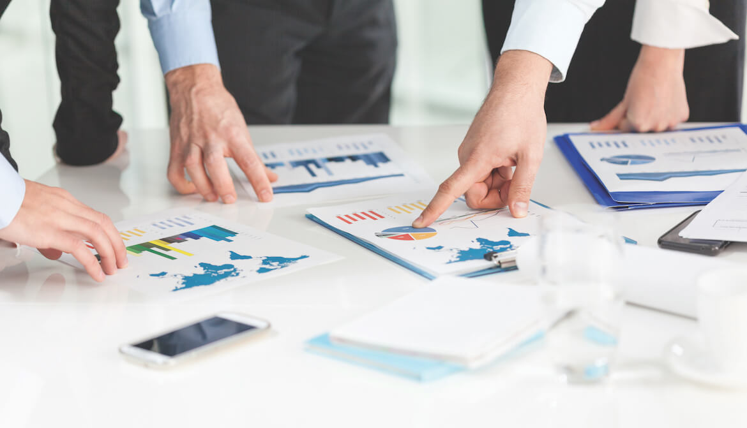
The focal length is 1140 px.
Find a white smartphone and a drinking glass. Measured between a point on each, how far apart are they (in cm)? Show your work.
White smartphone: at (194, 339), depth: about 93.8 cm
Drinking glass: at (580, 289), depth: about 85.2 cm
Offset across the image: about 30.5 cm
Depth offset = 93.8 - 85.2 = 8.6 cm
Straight-line distance = sqrt(offset across the image^2 + depth offset^2) = sqrt(30.5^2 + 8.6^2) = 31.7 cm
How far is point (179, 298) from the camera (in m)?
1.06
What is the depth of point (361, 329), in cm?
91.5
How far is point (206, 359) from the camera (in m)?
0.93
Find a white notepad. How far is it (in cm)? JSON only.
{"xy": [451, 321], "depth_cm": 90.6}
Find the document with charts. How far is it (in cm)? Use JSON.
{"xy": [202, 254], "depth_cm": 118.6}
